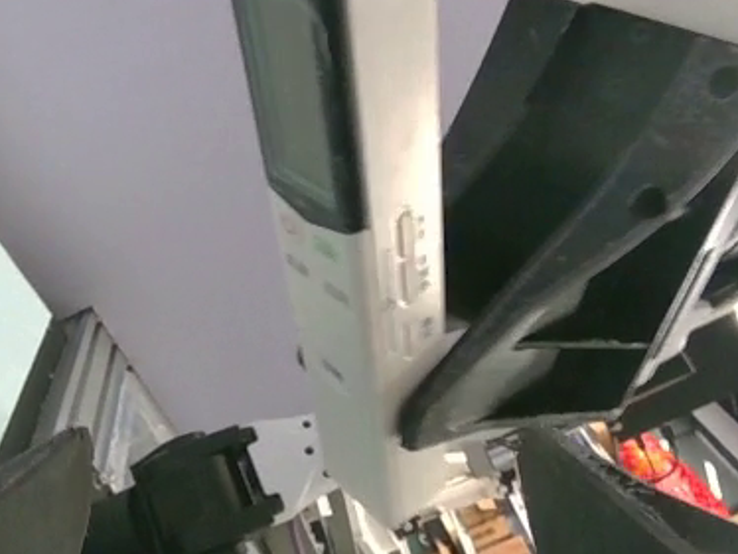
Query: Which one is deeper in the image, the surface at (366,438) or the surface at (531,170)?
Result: the surface at (531,170)
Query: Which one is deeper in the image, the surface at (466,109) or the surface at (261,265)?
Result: the surface at (261,265)
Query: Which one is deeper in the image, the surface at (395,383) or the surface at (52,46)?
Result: the surface at (52,46)
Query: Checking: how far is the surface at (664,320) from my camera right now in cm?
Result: 21.3 centimetres
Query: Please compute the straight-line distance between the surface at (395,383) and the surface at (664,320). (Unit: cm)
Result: 8.6 centimetres
